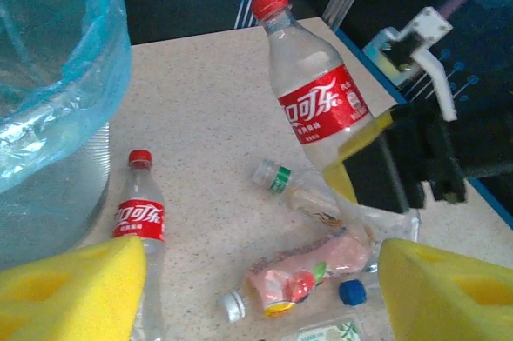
> If I'm facing the camera, should I look to my left or right of the red-capped bottle near x=140, y=214 to find the white cap near x=232, y=301?
Left.
> To tow the white cap near x=232, y=301 farther from the red-capped bottle near x=140, y=214, which way should the robot drag it, left or right?
Right.
